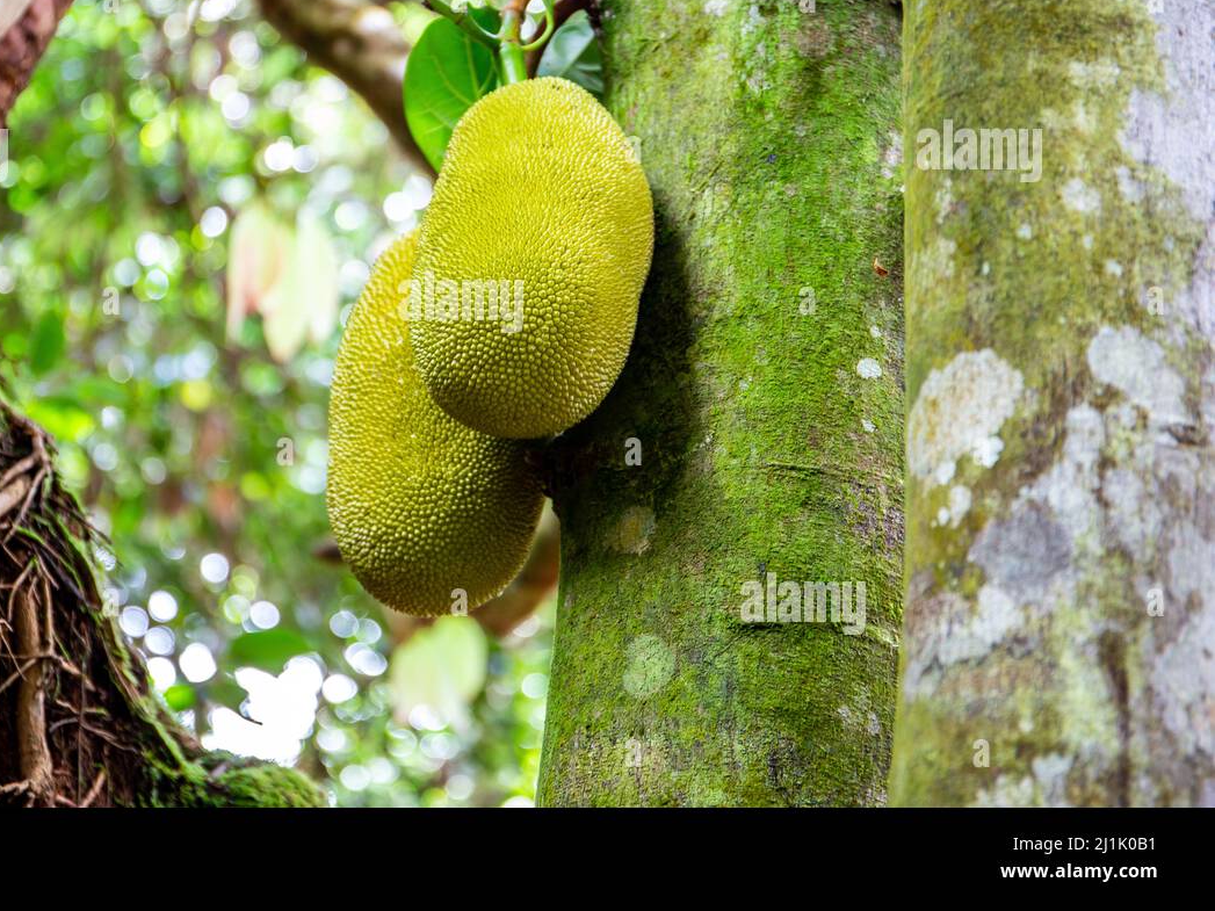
### Measure the width of the jackfruit near [417, 469] from the image. Tell me briefly.
Looks like 0.2 m.

### I need the actual distance from the fruit stem near [512, 36] to the jackfruit near [417, 469], not the on-screen one. Tell me briefly.
Approximately 0.4 m.

